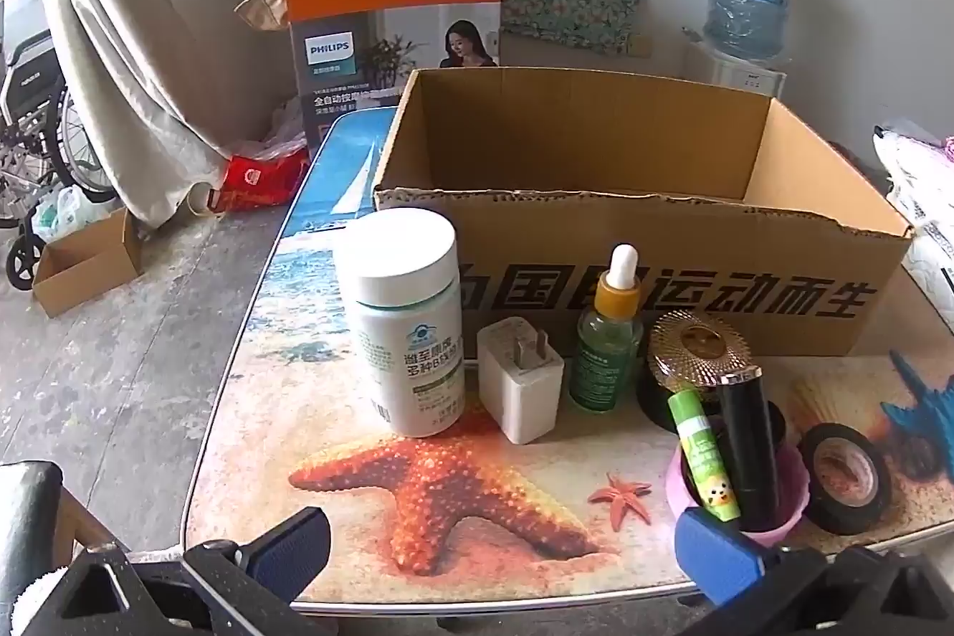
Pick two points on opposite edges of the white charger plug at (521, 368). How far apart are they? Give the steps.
Physical size ~ 6.6 cm
Edges: (521, 318), (521, 444)
Size in the image = 444 - 318 = 126 px
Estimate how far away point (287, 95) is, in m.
1.468
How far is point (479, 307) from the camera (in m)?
0.287
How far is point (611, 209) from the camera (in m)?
0.239
